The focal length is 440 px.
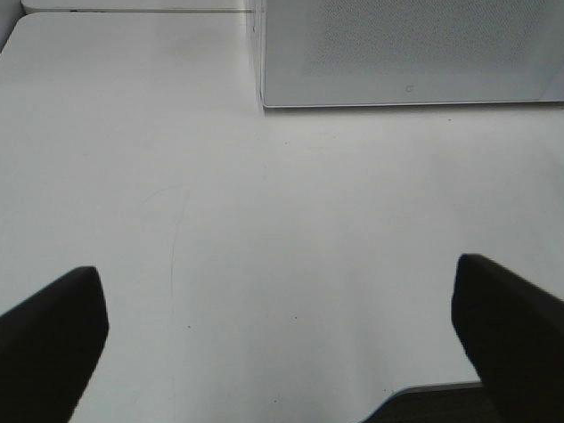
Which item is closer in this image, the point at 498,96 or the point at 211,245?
the point at 211,245

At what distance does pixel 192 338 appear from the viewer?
36.8 cm

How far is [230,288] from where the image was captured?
39.6cm

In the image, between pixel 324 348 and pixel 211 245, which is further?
pixel 211 245

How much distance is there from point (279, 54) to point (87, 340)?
1.350 feet

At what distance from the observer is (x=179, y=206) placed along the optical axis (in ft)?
1.474

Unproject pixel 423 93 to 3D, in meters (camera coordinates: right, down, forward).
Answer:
(0.174, -0.145, 0.536)

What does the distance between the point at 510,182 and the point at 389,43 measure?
203 mm

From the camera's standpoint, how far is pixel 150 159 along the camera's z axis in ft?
1.596

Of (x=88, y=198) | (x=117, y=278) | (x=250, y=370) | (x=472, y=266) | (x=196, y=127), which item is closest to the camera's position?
(x=472, y=266)

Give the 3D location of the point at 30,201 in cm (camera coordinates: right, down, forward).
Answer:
(-25.2, -1.0, 44.5)

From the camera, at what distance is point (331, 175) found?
0.483 metres

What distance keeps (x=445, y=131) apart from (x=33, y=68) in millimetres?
536

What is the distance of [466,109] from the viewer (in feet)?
1.847

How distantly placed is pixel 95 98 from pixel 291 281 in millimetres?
346

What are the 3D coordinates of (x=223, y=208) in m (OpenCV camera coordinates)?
(-0.060, -0.003, 0.450)

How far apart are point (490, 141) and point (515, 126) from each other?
0.048m

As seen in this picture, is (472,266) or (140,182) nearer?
(472,266)

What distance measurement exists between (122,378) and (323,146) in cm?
31.3

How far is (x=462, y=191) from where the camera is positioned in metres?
0.478

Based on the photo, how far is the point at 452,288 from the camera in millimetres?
408

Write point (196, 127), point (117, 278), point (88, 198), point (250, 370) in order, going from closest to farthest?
point (250, 370) < point (117, 278) < point (88, 198) < point (196, 127)

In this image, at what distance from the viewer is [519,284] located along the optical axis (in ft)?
0.332
